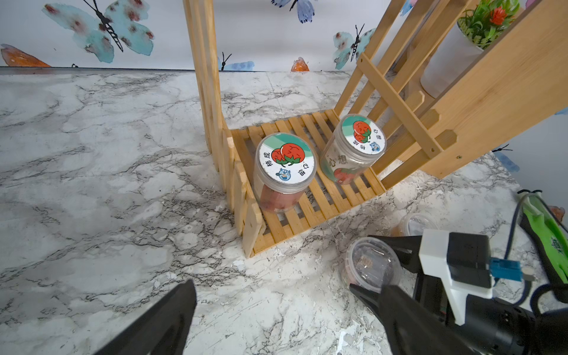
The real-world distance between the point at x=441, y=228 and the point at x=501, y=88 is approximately 9.8 inches.
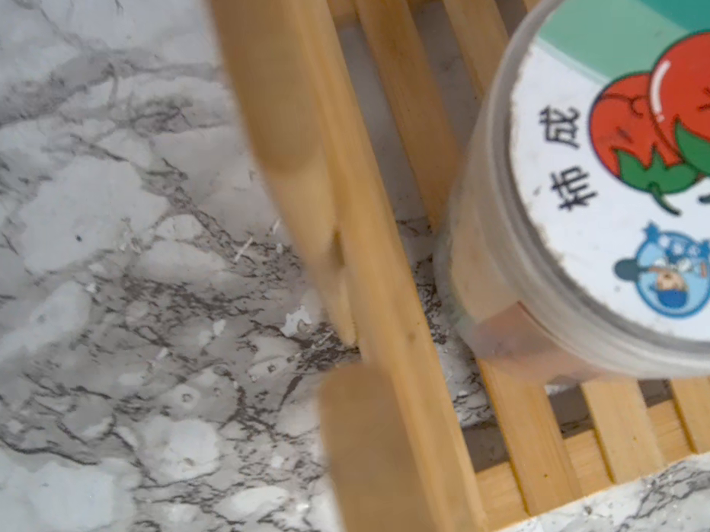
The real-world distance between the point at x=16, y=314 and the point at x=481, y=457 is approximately 7.3 inches.
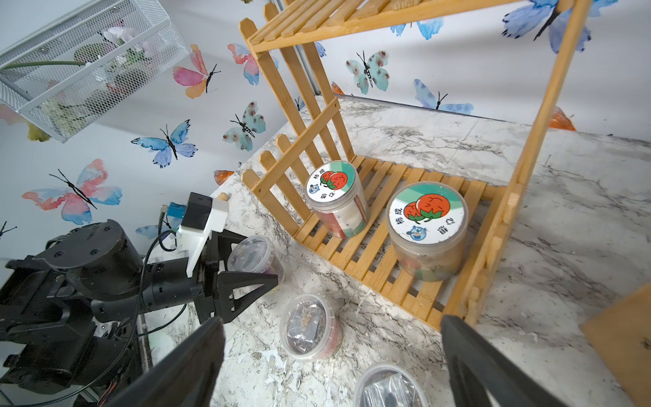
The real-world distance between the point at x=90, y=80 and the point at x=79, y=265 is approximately 12.8 inches.
